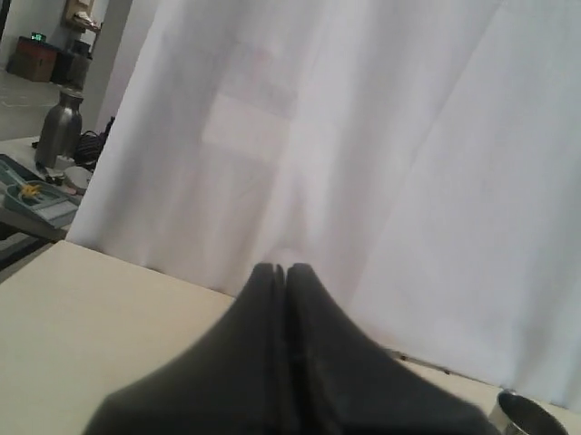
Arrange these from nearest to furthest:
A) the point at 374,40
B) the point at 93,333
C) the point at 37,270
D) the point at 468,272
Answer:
the point at 93,333 < the point at 37,270 < the point at 374,40 < the point at 468,272

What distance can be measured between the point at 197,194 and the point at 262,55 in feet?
0.721

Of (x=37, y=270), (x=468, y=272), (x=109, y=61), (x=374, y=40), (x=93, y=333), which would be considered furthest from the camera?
(x=109, y=61)

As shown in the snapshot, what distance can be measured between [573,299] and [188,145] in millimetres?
655

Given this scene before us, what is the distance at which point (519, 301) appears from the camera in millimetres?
723

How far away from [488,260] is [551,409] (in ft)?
0.952

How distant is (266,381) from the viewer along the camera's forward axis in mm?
63

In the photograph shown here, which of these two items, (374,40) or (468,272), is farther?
(468,272)

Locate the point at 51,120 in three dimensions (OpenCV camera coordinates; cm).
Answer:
(-51.1, -16.4, 97.3)

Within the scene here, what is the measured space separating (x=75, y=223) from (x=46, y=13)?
5179 millimetres

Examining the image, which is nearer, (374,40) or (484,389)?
(374,40)

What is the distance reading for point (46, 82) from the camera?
514.9cm

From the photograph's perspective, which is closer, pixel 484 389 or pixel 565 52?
pixel 565 52

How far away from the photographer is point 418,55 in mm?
635

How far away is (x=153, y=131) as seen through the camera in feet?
2.095

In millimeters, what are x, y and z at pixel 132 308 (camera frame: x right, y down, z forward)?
(-201, 144, 578)

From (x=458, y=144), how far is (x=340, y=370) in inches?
25.75

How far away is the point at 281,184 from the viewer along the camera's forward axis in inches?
25.93

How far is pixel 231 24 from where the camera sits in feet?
2.005

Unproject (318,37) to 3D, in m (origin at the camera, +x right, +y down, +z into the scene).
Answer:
(0.041, -0.220, 0.619)

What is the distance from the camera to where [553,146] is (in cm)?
67.7

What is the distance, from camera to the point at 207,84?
62.7 centimetres

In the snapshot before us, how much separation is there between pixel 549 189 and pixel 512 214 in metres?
0.066
